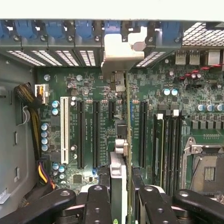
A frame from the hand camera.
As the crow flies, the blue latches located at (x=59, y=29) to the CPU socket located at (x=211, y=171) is 26.2 cm.
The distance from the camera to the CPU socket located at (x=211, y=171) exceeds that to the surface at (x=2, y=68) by 10.0 cm.
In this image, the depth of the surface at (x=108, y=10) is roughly 10.9 cm.
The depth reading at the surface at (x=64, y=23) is 14.0 cm.
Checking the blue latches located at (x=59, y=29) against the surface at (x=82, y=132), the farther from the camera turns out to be the surface at (x=82, y=132).
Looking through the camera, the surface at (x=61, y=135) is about 24.7 cm away.
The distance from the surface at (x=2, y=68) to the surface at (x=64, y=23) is 7.7 cm.
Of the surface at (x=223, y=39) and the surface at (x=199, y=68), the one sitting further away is the surface at (x=199, y=68).
